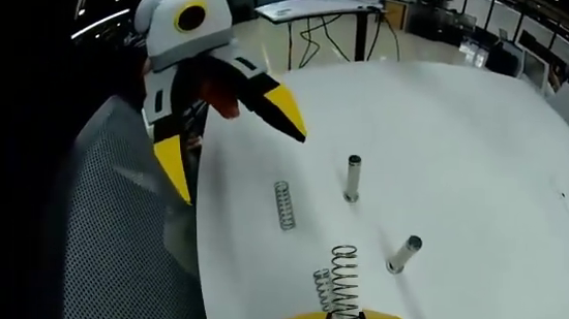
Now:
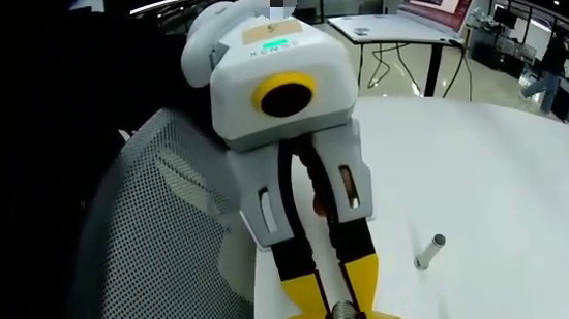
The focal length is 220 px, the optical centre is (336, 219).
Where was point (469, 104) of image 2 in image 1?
[396, 64]
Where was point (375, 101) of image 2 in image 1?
[302, 71]
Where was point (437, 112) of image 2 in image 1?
[364, 72]
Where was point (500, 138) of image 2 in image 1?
[430, 88]
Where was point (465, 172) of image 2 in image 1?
[392, 118]
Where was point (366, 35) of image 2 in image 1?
[287, 14]
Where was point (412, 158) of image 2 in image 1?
[337, 113]
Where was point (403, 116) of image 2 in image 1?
[329, 81]
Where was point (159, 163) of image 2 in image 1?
[104, 151]
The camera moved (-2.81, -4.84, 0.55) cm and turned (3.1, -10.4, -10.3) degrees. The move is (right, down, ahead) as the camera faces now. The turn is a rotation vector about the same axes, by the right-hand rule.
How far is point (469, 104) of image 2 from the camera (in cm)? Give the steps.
Match in image 1: (396, 64)
Lens distortion: too large to triangulate
Depth by eye ≈ 41.4 cm
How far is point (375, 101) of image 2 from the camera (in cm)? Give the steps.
Match in image 1: (302, 71)
Lens distortion: too large to triangulate
Depth by eye ≈ 41.0 cm
